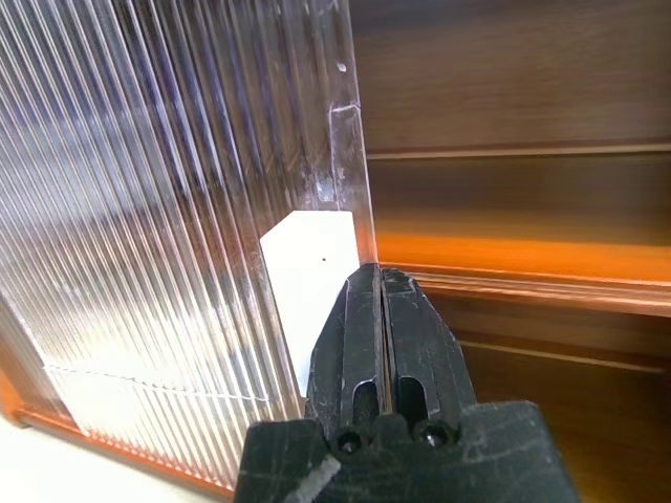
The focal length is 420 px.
Operator: Could you work out the distance between pixel (327, 376) and pixel (329, 341)? Answer in centimeters. Just the number.
Robot: 1.0
Operator: distance from camera to pixel (434, 439)? Answer in centimeters. Just the number.
Robot: 6.4
Operator: What's the camera depth reading for pixel (523, 415)? Answer in centimeters. Just the number.
Robot: 6.3
Operator: Camera-to-pixel (533, 433) range? Answer in centimeters. Just the number.
Robot: 6.0
